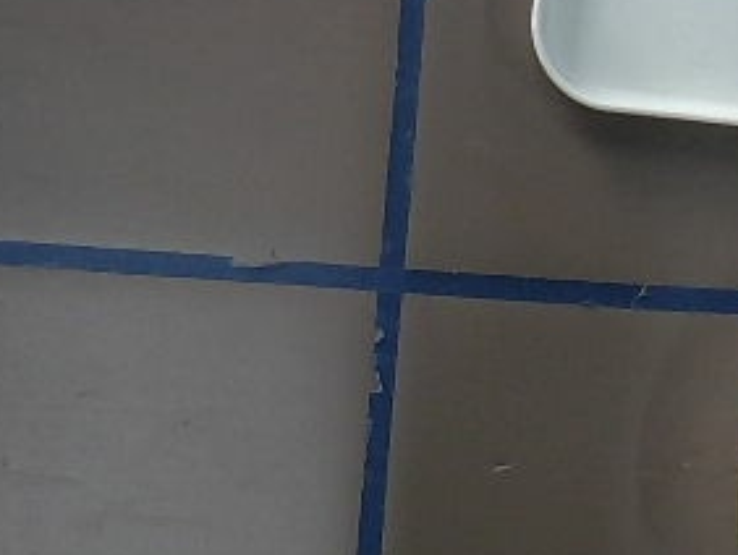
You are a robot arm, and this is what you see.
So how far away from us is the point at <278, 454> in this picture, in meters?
0.490

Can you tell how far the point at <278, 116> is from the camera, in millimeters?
483

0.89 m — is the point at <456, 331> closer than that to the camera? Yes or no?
Yes.

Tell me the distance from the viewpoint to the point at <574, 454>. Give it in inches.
19.5

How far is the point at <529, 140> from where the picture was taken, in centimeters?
48.7

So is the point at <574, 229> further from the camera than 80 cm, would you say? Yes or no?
No.

